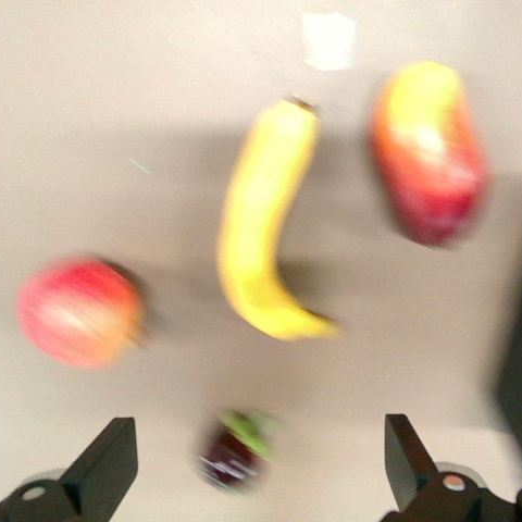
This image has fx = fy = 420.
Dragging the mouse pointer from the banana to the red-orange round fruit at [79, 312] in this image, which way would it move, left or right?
left
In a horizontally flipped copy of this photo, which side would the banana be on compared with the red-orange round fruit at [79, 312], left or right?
left
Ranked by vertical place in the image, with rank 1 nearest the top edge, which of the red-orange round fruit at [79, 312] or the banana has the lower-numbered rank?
the banana
